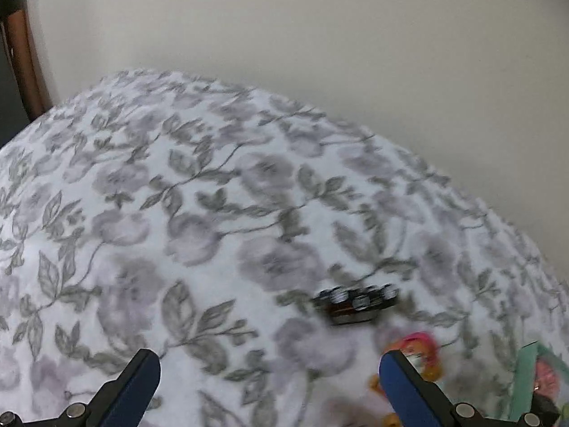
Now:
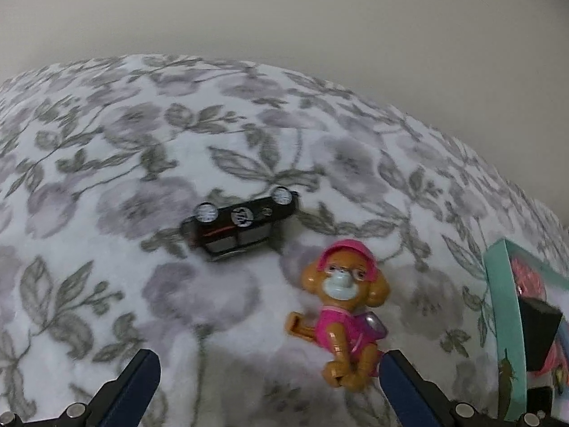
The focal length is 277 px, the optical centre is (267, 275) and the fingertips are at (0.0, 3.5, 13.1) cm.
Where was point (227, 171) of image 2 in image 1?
[346, 249]
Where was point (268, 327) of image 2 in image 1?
[356, 380]
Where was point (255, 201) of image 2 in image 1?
[371, 292]
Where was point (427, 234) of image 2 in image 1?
[479, 329]
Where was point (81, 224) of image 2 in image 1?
[224, 264]
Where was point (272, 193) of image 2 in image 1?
[384, 289]
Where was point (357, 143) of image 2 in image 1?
[445, 241]
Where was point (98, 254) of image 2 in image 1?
[240, 296]
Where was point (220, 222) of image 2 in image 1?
[345, 303]
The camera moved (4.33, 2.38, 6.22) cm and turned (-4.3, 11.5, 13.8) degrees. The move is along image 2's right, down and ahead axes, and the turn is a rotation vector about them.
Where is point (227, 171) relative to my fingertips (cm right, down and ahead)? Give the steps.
Same point in image 1: (346, 249)
Lens distortion: too large to triangulate
Depth ≈ 19.5 cm
Right of the camera ≈ -3.0 cm
Down from the camera ≈ -7.7 cm
Offset = (right, down, depth) - fingertips = (-3.0, -7.7, 19.5) - (0.0, 3.5, 13.1) = (-3.0, -11.2, 6.4) cm
Between the fingers? no
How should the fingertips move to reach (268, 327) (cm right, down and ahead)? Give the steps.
Same point in image 1: (356, 380)
Lens distortion: too large to triangulate
Depth ≈ 14.9 cm
Right of the camera = (x - centre x) * depth / focal length = (268 - 267) * 14.9 / 277 = 0.1 cm
Down from the camera = (y - centre y) * depth / focal length = (327 - 275) * 14.9 / 277 = 2.8 cm
Offset = (right, down, depth) - fingertips = (0.1, 2.8, 14.9) - (0.0, 3.5, 13.1) = (0.1, -0.7, 1.8) cm
Between the fingers? no
